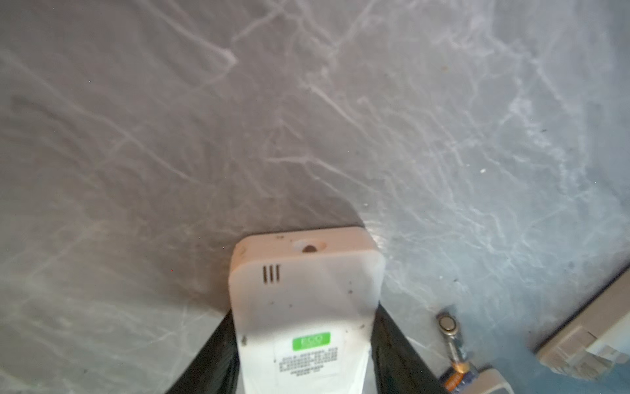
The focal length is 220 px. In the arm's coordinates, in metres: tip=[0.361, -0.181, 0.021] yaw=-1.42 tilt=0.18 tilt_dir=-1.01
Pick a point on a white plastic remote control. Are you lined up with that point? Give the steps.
White plastic remote control: at (303, 307)
Going straight down, the gripper lands at: (305, 320)
Offset right in the image ≈ -0.003 m
Offset up in the image ≈ 0.020 m
Image right, in the arm's axes = (cos(yaw), sin(yaw)) = (cos(-1.42), sin(-1.42)) = (0.150, -0.989)
Image up, in the arm's axes = (-sin(yaw), cos(yaw)) = (0.989, 0.150)
Move = offset right × image right + offset up × image up = -0.003 × (0.150, -0.989) + 0.020 × (0.989, 0.150) = (0.019, 0.006) m
Goal = tip + move = (0.361, -0.181) + (0.019, 0.006) = (0.380, -0.175) m
Length of the move = √(0.019² + 0.006²) = 0.01992 m
Lined up (within 0.02 m)? 0.01992 < 0.02, so yes
